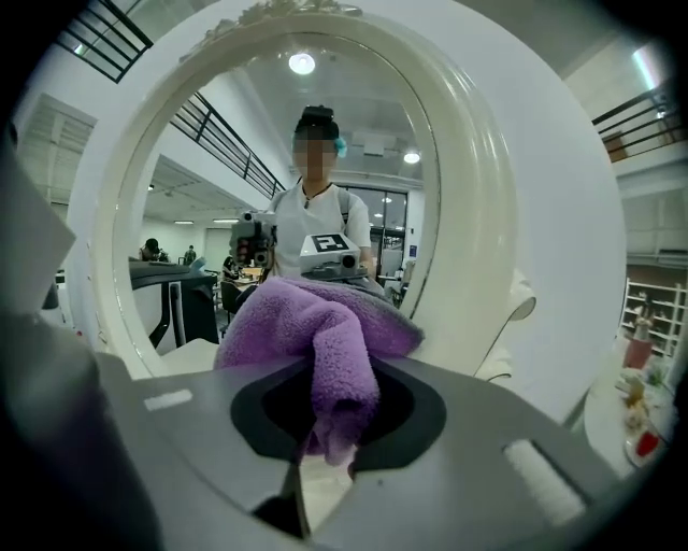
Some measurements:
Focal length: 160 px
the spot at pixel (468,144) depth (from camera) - 8.0 cm
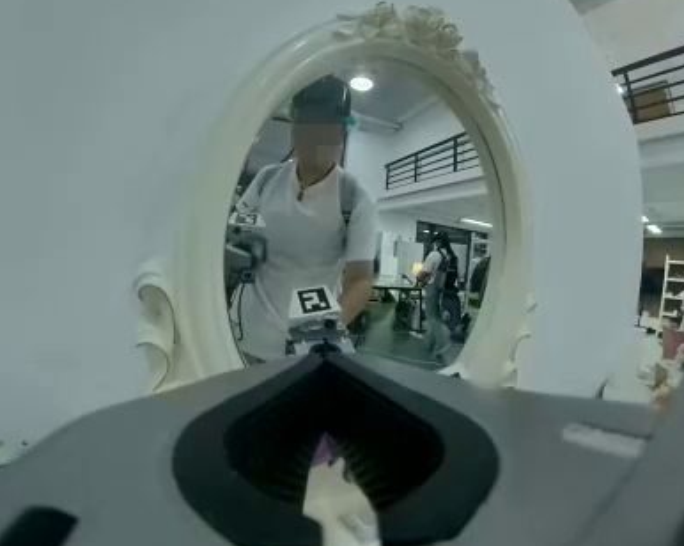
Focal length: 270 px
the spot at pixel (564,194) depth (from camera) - 50.5 cm
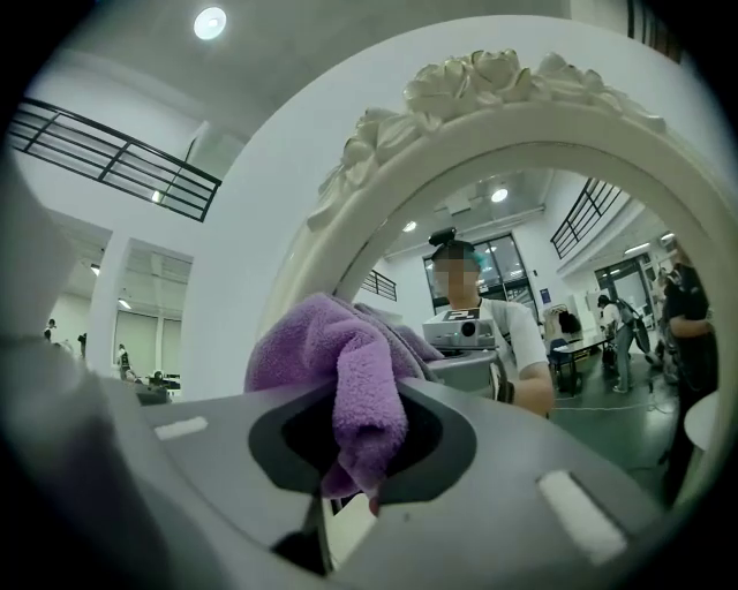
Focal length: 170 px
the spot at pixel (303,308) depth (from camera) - 11.3 cm
